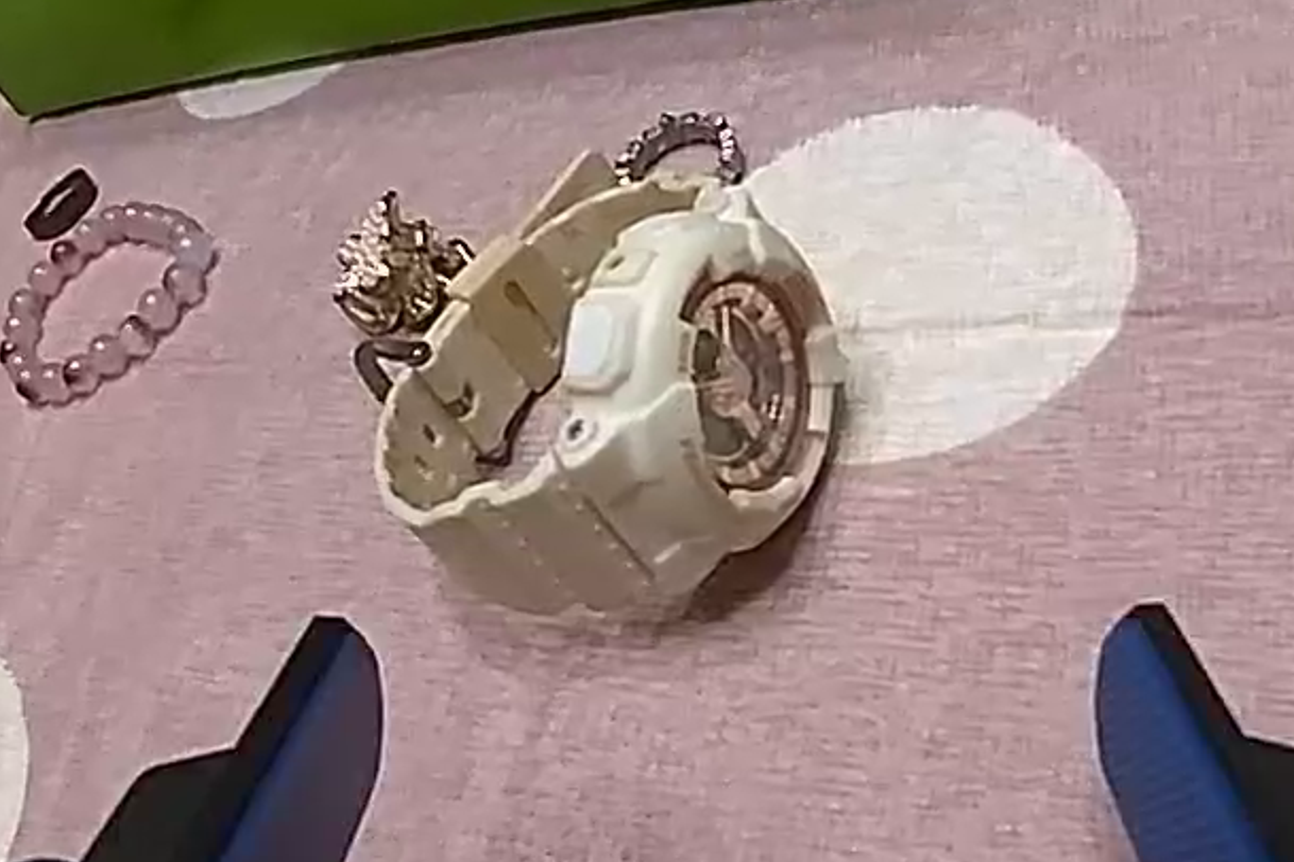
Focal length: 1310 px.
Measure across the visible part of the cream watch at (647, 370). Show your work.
Actual size ~ 6.5 cm
Edge pixels: (376, 446), (828, 320)
Apparent size = sqrt((828 - 376)**2 + (446 - 320)**2) = 469 px
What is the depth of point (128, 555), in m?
0.21
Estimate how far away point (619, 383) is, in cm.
14.8
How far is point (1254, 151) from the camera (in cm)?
18.9
